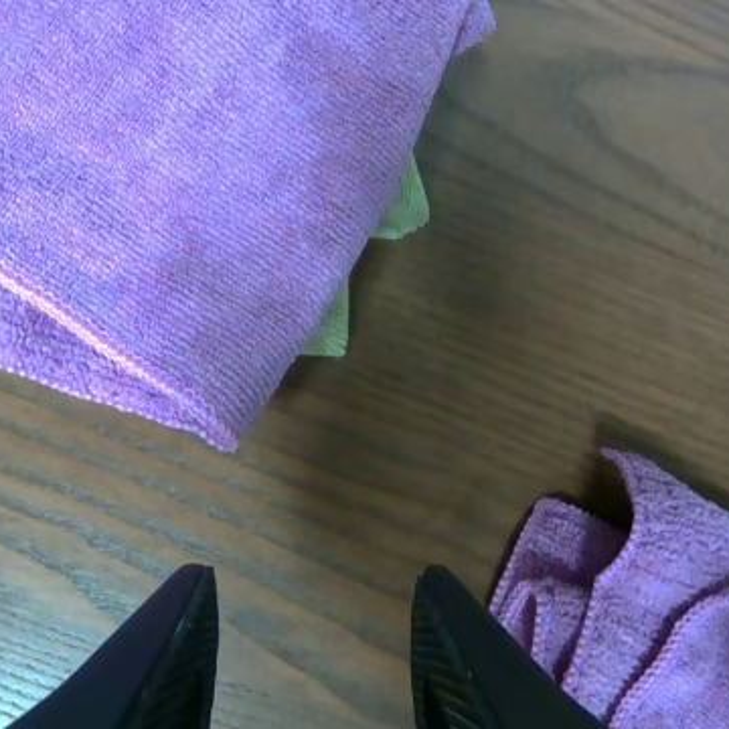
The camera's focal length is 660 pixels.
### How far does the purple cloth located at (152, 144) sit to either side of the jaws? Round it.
4 cm left.

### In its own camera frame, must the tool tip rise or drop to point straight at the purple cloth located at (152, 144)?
Up.

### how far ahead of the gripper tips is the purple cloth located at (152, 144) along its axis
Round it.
10 cm.

